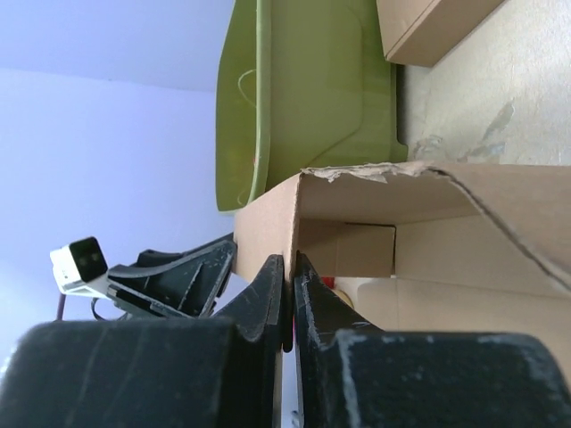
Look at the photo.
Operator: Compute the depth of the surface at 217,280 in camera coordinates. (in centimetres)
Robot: 32.5 centimeters
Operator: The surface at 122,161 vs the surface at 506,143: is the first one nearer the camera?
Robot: no
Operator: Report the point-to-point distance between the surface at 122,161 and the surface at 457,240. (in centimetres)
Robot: 70.0 centimeters
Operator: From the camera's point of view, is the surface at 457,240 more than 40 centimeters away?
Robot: no
